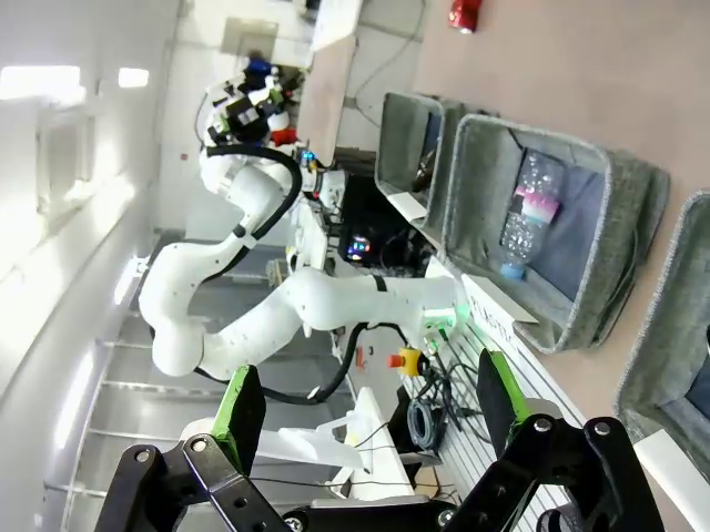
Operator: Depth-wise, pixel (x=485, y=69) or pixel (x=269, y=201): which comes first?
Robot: Pixel (x=485, y=69)
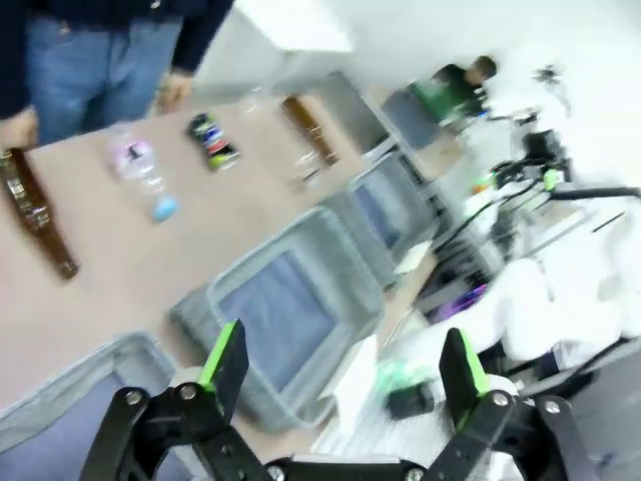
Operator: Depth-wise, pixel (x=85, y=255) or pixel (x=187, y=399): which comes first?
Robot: Pixel (x=187, y=399)
